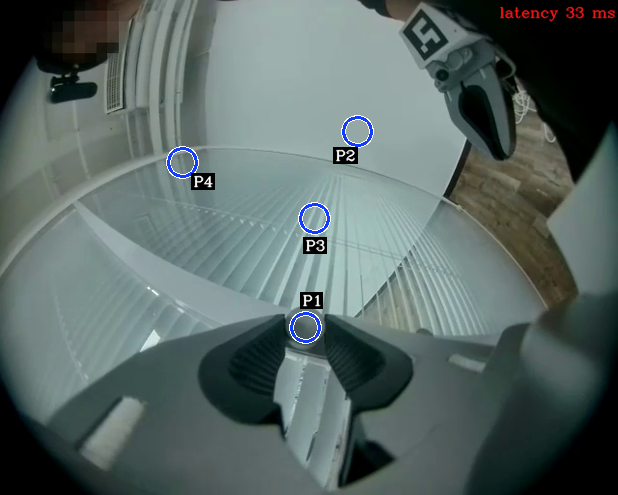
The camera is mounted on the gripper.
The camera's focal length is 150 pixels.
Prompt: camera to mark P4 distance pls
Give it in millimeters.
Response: 521

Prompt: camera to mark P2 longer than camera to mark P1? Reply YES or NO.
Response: YES

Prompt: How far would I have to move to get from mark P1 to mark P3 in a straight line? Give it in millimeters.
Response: 221

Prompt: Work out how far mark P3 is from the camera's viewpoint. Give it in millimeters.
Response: 289

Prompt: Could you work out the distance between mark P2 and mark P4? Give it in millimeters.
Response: 926

